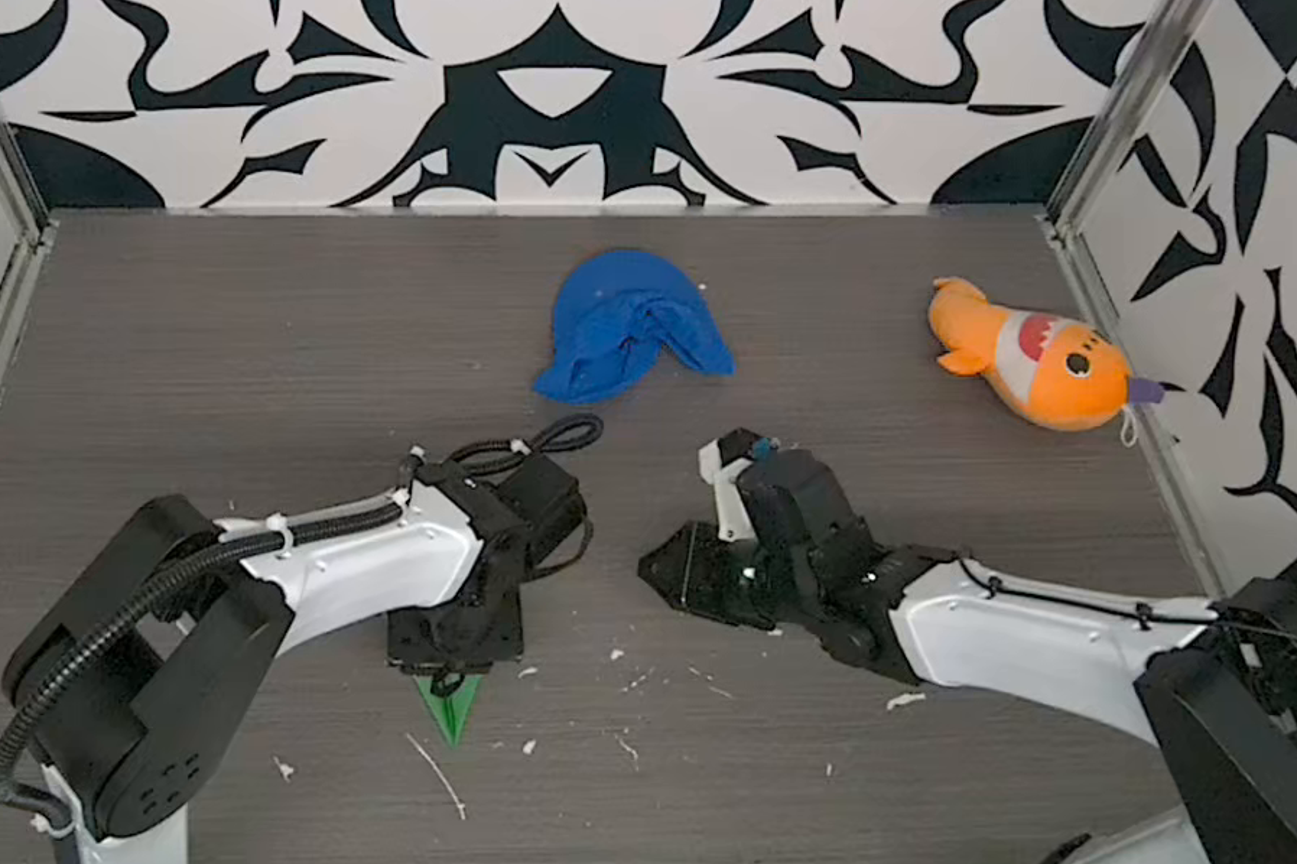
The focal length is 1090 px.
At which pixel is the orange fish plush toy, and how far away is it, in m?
(1060, 372), 1.001 m
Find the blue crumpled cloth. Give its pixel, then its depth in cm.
(616, 309), 107.1 cm
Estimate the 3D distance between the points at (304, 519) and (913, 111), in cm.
89.0
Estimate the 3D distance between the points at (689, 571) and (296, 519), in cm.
35.2
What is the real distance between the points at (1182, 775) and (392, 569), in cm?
38.2
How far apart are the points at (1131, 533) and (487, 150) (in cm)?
74.7
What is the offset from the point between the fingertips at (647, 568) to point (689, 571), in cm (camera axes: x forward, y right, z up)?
-10.5, 1.7, 2.1
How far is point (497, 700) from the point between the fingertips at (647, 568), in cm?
16.3
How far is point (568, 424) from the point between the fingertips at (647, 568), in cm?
17.9
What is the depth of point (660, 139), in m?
1.218
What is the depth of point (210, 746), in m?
0.511
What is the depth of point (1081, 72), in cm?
116.2
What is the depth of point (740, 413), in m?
1.119
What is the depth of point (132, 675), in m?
0.487
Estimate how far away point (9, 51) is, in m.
1.118
